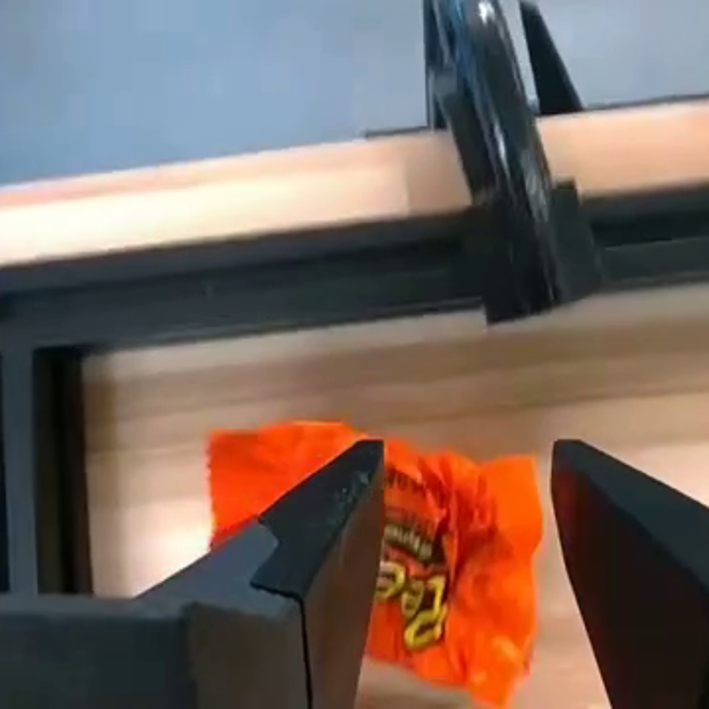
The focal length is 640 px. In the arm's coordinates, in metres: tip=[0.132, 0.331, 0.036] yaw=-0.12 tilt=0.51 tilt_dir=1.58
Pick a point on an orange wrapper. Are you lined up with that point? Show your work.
Orange wrapper: at (446, 562)
Going straight down, the gripper lands at: (476, 469)
Gap right in the image ≈ -0.007 m
Gap up in the image ≈ -0.020 m
Image right, in the arm's axes = (cos(yaw), sin(yaw)) = (cos(-0.12), sin(-0.12)) = (0.993, -0.120)
Image up, in the arm's axes = (-sin(yaw), cos(yaw)) = (0.120, 0.993)
Move = gap right × image right + gap up × image up = -0.007 × (0.993, -0.120) + (-0.020) × (0.120, 0.993) = (-0.009, -0.019) m
New position = tip + move = (0.132, 0.331) + (-0.009, -0.019) = (0.123, 0.312) m
Distance to move = √((-0.009)² + (-0.019)²) = 0.021 m
Lined up (within 0.02 m)? 0.021 ≥ 0.02, so no
